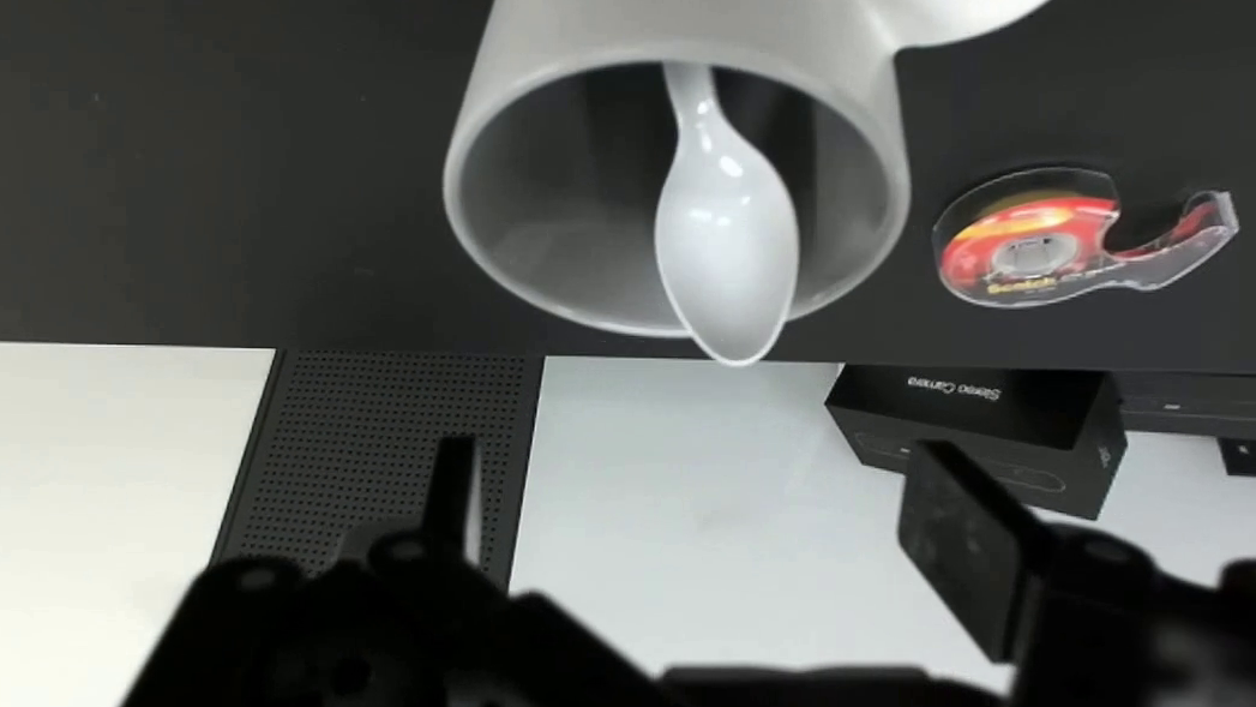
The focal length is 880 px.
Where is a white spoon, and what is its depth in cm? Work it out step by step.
Pixel: (727, 239)
Endpoints: (726, 121), (726, 365)
Apparent size = 365 − 121 = 244 px
Physical size ≈ 4.9 cm
Depth = focal length × physical size / apparent size = 880 × 4.9 / 244 = 17.7 cm
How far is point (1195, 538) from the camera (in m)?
0.733
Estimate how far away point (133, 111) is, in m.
0.358
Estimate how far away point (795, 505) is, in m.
0.828
